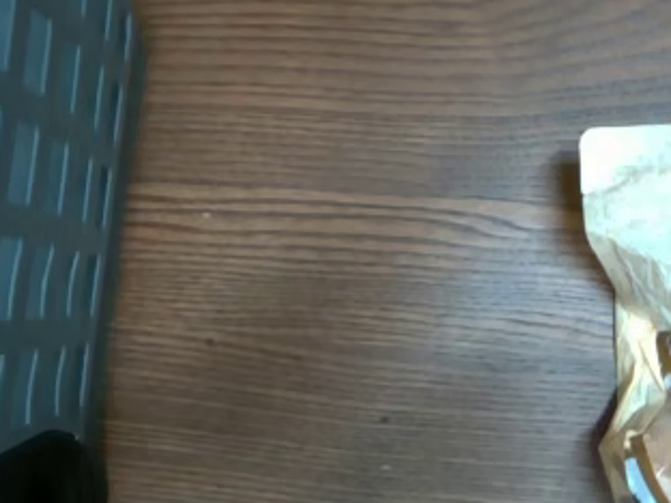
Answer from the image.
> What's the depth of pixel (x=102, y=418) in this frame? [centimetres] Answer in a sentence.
The distance between the lens and pixel (x=102, y=418) is 34 centimetres.
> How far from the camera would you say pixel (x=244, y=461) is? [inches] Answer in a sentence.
The camera is separated from pixel (x=244, y=461) by 13 inches.
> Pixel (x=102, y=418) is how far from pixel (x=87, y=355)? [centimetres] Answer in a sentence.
The segment joining pixel (x=87, y=355) and pixel (x=102, y=418) has a length of 4 centimetres.
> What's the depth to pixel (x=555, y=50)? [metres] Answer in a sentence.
The depth of pixel (x=555, y=50) is 0.33 metres.
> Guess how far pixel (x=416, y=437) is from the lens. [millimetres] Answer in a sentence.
Looking through the camera, pixel (x=416, y=437) is about 320 millimetres away.
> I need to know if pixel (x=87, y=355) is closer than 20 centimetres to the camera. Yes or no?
no
